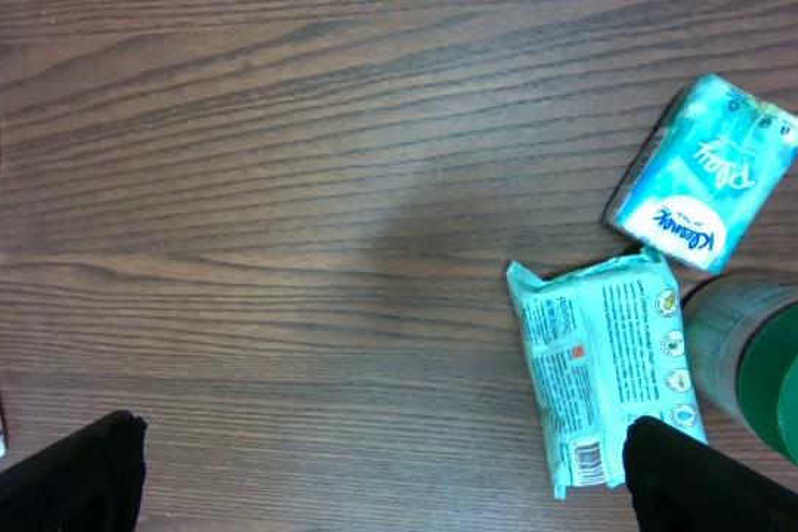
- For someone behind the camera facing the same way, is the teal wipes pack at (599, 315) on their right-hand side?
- Yes.
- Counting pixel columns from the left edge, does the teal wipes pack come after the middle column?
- Yes.
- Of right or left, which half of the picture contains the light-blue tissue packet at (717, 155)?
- Right.
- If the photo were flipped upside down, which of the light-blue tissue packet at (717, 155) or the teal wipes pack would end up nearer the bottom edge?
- The light-blue tissue packet.
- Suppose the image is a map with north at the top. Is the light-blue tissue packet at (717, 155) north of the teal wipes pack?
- Yes.
